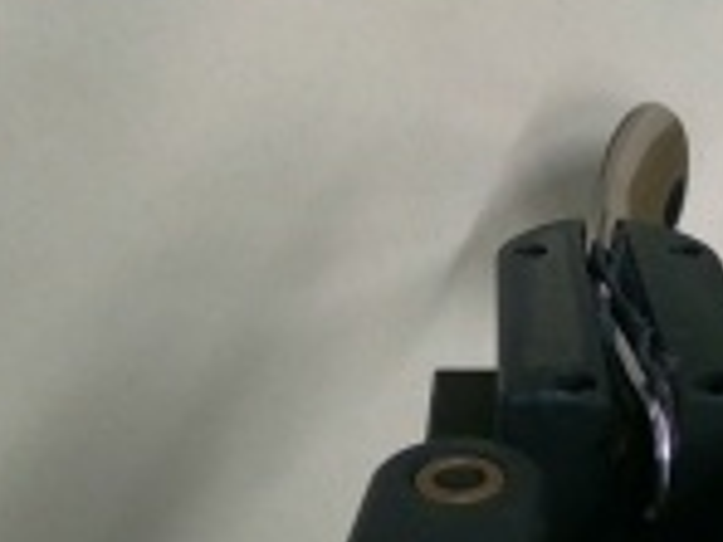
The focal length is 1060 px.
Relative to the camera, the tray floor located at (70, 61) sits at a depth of 223 millimeters.
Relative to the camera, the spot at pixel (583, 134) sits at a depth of 234 millimeters.
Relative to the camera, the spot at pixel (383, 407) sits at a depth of 217 millimeters.
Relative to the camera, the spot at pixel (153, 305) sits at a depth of 216 millimeters.
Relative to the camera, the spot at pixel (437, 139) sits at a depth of 229 millimeters.
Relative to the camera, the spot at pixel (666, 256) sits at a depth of 105 millimeters.
